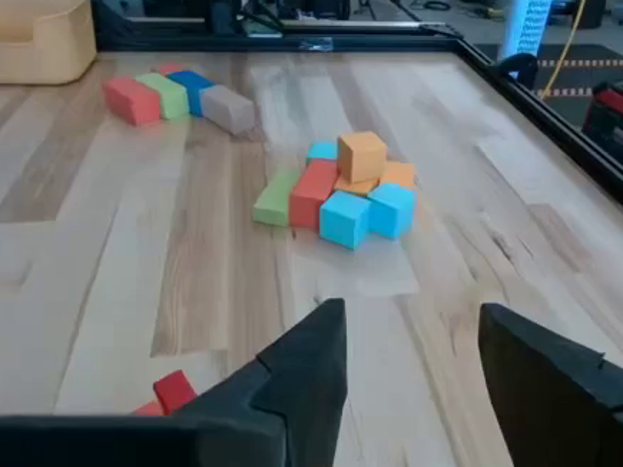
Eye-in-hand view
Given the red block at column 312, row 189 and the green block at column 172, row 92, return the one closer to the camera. Should be the red block.
